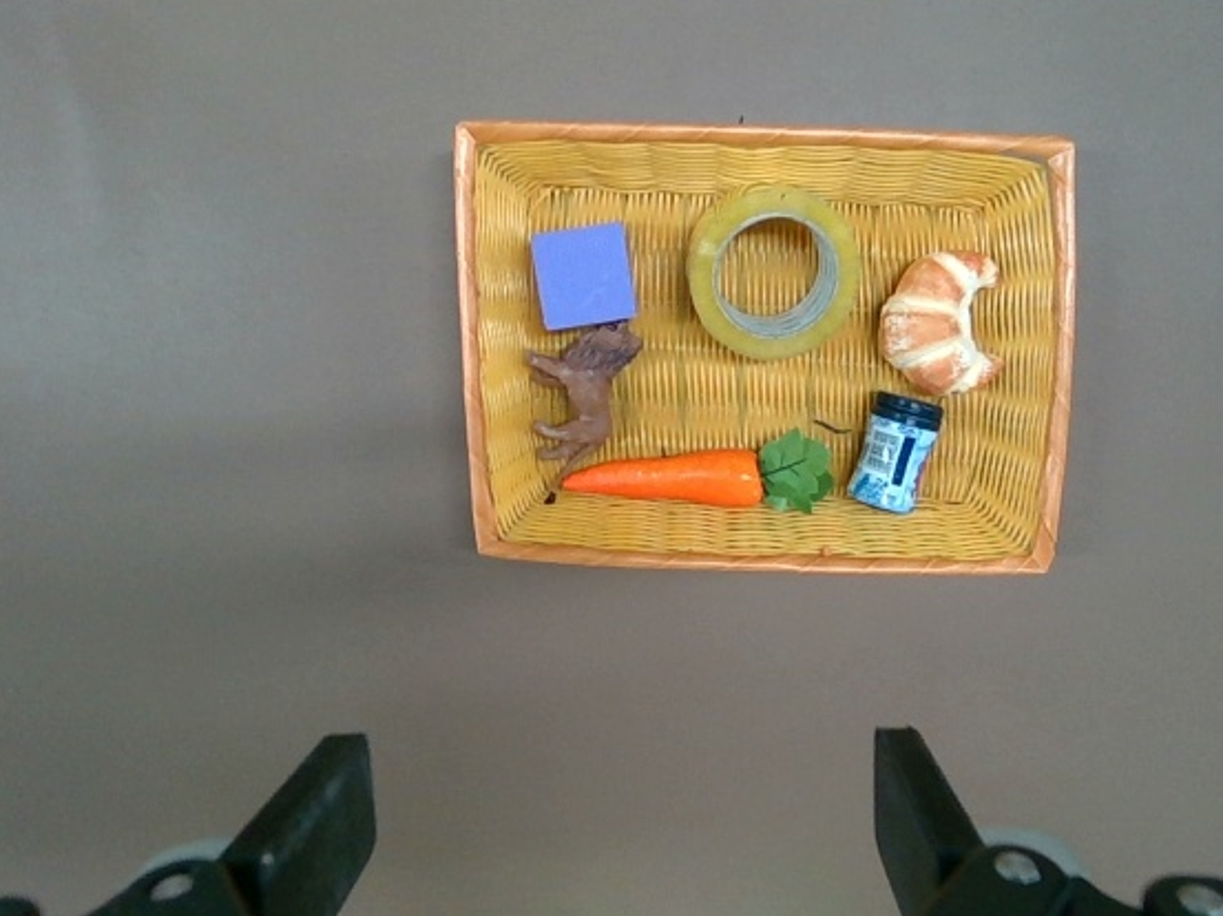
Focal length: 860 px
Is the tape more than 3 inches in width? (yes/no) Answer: Yes.
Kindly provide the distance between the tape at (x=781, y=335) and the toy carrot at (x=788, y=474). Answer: About 3.8 inches apart.
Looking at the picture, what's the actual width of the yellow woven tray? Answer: Looks like 15.5 inches.
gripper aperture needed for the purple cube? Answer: Something like 2.3 inches.
